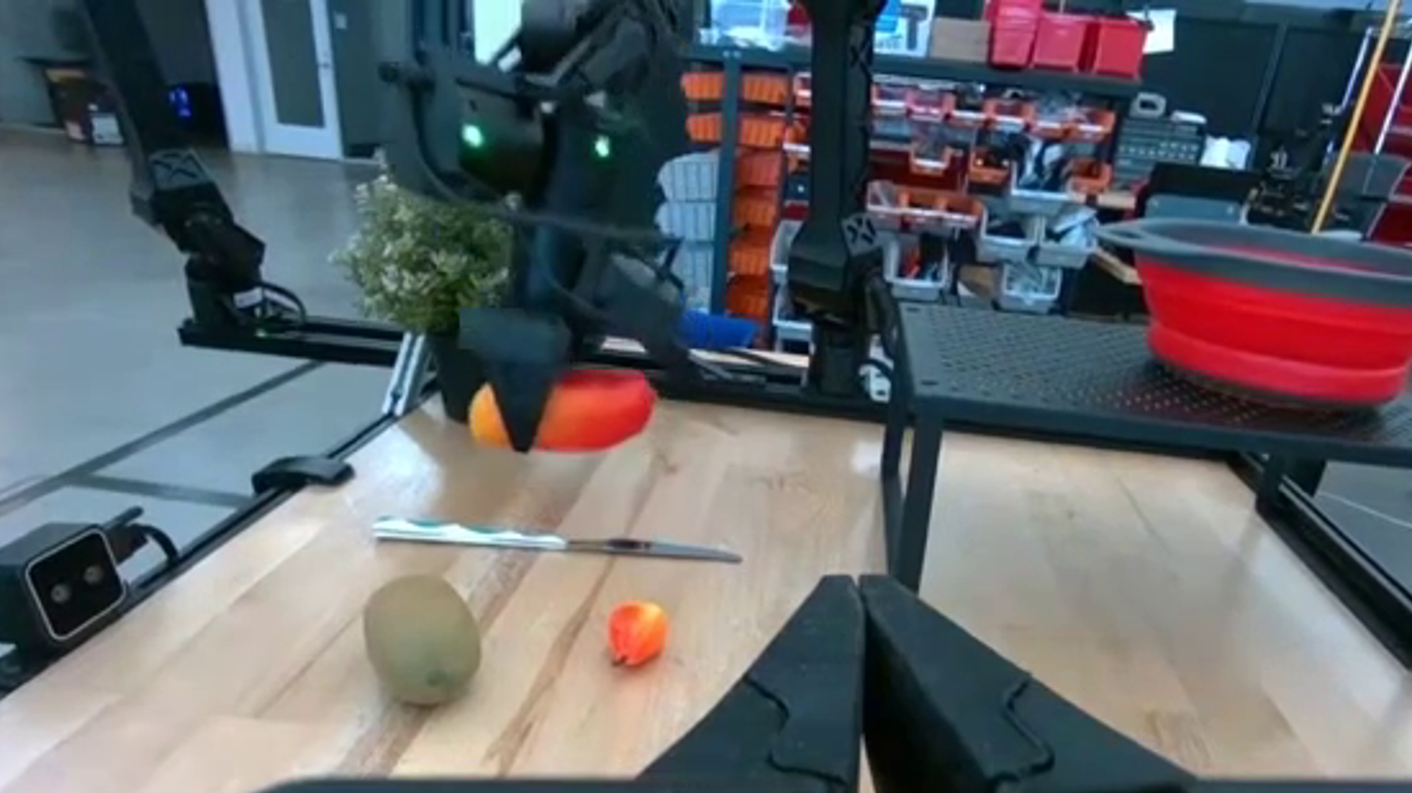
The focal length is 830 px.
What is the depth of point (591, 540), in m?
0.535
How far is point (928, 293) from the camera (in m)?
2.254
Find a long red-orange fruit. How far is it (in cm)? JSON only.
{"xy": [599, 409], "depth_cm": 52.4}
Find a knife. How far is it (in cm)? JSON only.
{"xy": [394, 527], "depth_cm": 51.7}
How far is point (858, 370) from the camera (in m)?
0.768
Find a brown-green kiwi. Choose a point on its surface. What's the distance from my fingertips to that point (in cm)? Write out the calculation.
Where the fingertips would meet: at (851, 606), depth ≈ 10.9 cm
Brown-green kiwi: at (422, 637), depth ≈ 37.1 cm
Ahead = object depth - fingertip depth = 37.1 - 10.9 = 26.2 cm
Right of the fingertips ≈ -16.7 cm
Down from the fingertips ≈ 5.9 cm
Straight-line distance = √(ahead² + right² + down²) = √(26.2² + (-16.7)² + 5.9²) = 31.6 cm
